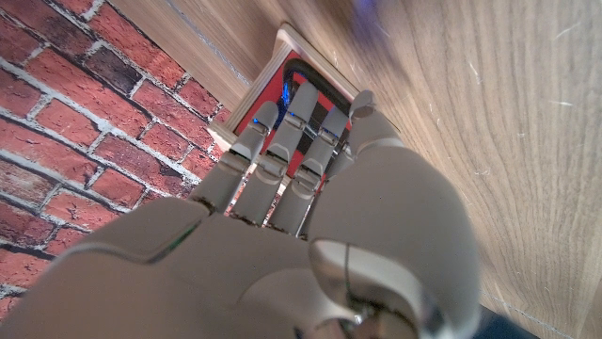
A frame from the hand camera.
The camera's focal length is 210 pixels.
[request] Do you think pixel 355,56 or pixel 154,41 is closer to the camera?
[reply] pixel 355,56
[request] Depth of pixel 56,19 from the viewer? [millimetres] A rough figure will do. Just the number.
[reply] 396
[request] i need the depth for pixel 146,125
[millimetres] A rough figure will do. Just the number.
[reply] 494
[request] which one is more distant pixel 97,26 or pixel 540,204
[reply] pixel 97,26
